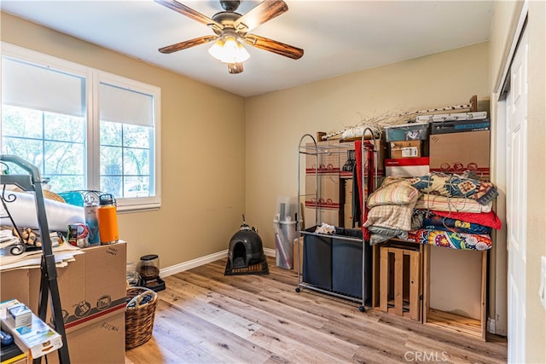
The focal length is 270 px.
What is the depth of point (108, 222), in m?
1.633
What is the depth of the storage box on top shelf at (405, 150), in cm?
271.7
